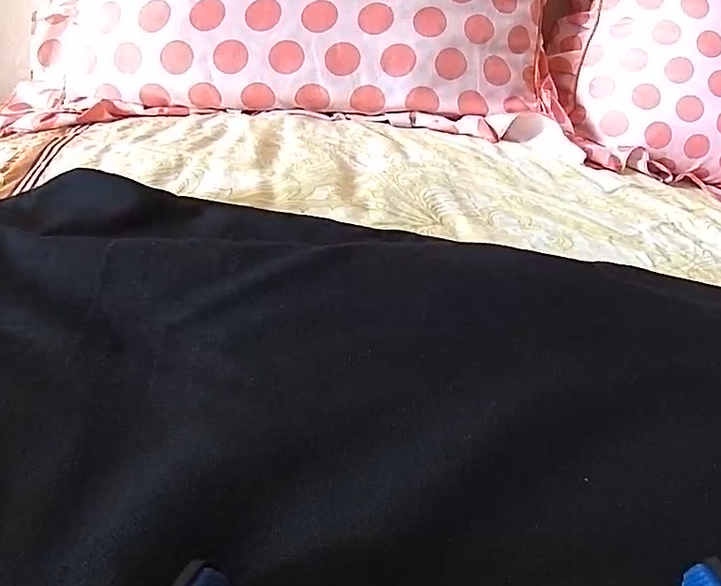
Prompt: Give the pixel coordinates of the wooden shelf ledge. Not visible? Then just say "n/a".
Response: n/a

Prompt: Find the black pants. Give the pixel, then the depth in inches. Not visible? Then just say "n/a".
Response: (x=319, y=399), 6.3 inches

Prompt: Give a pixel on the yellow bedspread, and its distance along the optical axis in inches. Not visible? Then just say "n/a".
Response: (x=553, y=202), 14.6 inches

